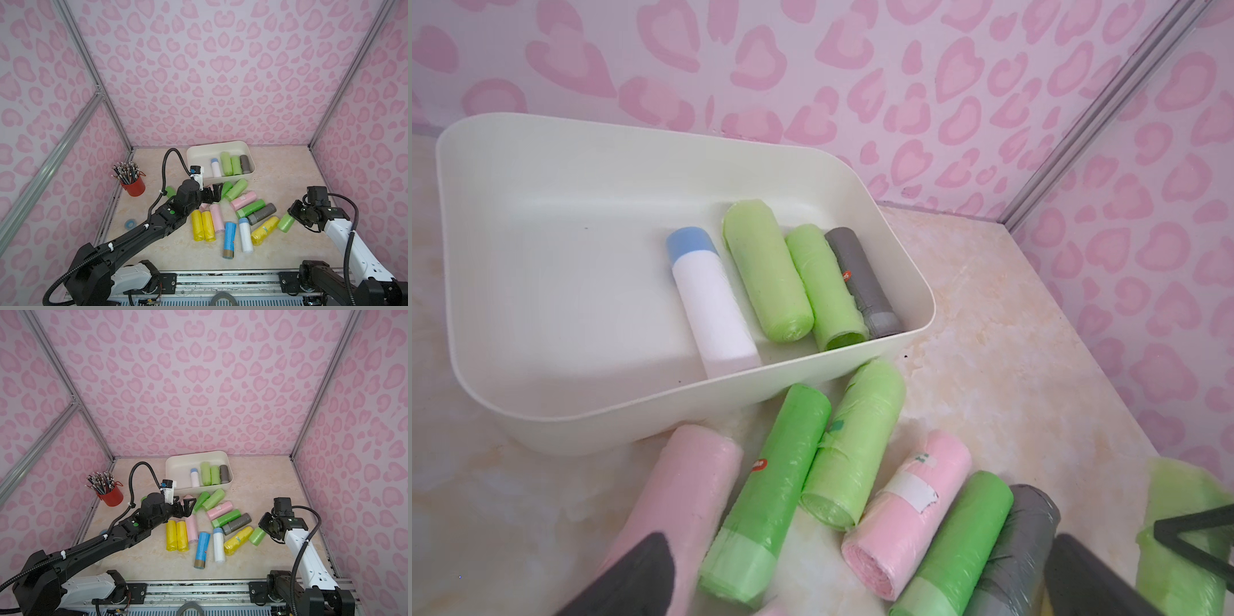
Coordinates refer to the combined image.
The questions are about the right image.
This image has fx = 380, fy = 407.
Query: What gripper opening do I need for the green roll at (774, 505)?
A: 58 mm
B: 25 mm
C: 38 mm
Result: C: 38 mm
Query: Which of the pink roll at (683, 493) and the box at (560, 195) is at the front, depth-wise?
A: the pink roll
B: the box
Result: A: the pink roll
